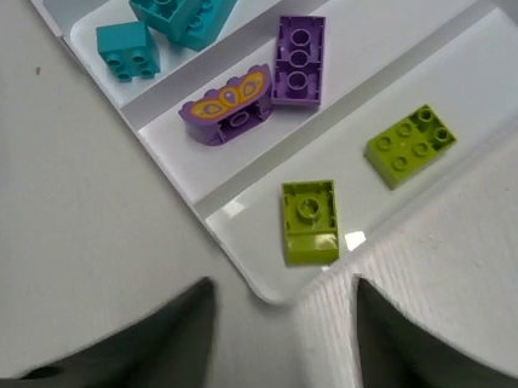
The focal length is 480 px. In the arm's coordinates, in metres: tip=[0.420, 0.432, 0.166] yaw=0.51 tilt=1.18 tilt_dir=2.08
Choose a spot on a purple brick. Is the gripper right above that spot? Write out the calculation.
Purple brick: at (301, 33)
Where the gripper would land: (293, 333)
Gap right in the picture ≈ 0.004 m
Gap up in the picture ≈ 0.193 m
Picture right, in the arm's axes = (cos(yaw), sin(yaw)) = (cos(0.51), sin(0.51)) = (0.873, 0.488)
Picture up, in the arm's axes = (-sin(yaw), cos(yaw)) = (-0.488, 0.873)
Move = gap right × picture right + gap up × picture up = 0.004 × (0.873, 0.488) + 0.193 × (-0.488, 0.873) = (-0.091, 0.170) m
New position = tip + move = (0.420, 0.432) + (-0.091, 0.170) = (0.329, 0.602) m
Distance to move = √((-0.091)² + 0.170²) = 0.193 m
Lined up (within 0.02 m)? 0.193 ≥ 0.02, so no
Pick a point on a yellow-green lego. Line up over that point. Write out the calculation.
Yellow-green lego: at (310, 223)
Where the gripper would land: (293, 333)
Gap right in the picture ≈ 0.010 m
Gap up in the picture ≈ 0.063 m
Picture right, in the arm's axes = (cos(yaw), sin(yaw)) = (cos(0.51), sin(0.51)) = (0.873, 0.488)
Picture up, in the arm's axes = (-sin(yaw), cos(yaw)) = (-0.488, 0.873)
Move = gap right × picture right + gap up × picture up = 0.010 × (0.873, 0.488) + 0.063 × (-0.488, 0.873) = (-0.022, 0.060) m
New position = tip + move = (0.420, 0.432) + (-0.022, 0.060) = (0.398, 0.492) m
Distance to move = √((-0.022)² + 0.060²) = 0.064 m
Lined up already (within 0.02 m)? 0.064 ≥ 0.02, so no
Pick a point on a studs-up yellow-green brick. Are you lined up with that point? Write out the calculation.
Studs-up yellow-green brick: at (404, 150)
Where the gripper would land: (293, 333)
Gap right in the picture ≈ 0.068 m
Gap up in the picture ≈ 0.110 m
Picture right, in the arm's axes = (cos(yaw), sin(yaw)) = (cos(0.51), sin(0.51)) = (0.873, 0.488)
Picture up, in the arm's axes = (-sin(yaw), cos(yaw)) = (-0.488, 0.873)
Move = gap right × picture right + gap up × picture up = 0.068 × (0.873, 0.488) + 0.110 × (-0.488, 0.873) = (0.006, 0.129) m
New position = tip + move = (0.420, 0.432) + (0.006, 0.129) = (0.426, 0.561) m
Distance to move = √(0.006² + 0.129²) = 0.129 m
Lined up (within 0.02 m)? 0.129 ≥ 0.02, so no
